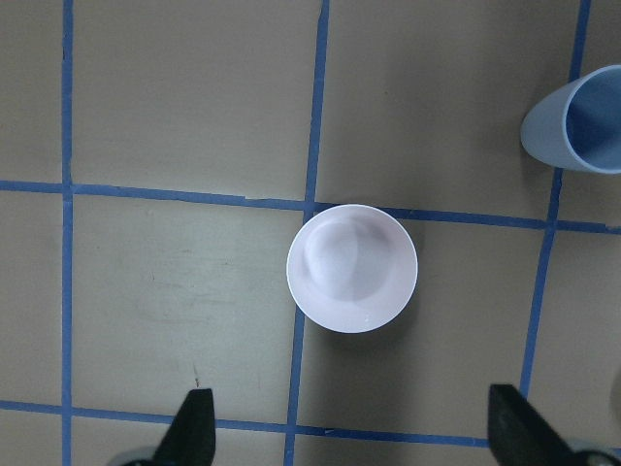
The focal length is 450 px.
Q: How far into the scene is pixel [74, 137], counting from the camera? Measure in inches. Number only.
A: 17
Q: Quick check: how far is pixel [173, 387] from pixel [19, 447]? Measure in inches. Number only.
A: 7
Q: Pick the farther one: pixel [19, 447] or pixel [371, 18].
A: pixel [19, 447]
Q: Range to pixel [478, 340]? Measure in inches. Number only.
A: 18
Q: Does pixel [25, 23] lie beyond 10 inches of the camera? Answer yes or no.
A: Yes
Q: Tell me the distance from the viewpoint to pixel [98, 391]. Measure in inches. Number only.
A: 19
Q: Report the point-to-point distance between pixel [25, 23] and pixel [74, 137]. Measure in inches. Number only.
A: 4
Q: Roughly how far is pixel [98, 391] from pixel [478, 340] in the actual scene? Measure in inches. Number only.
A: 16
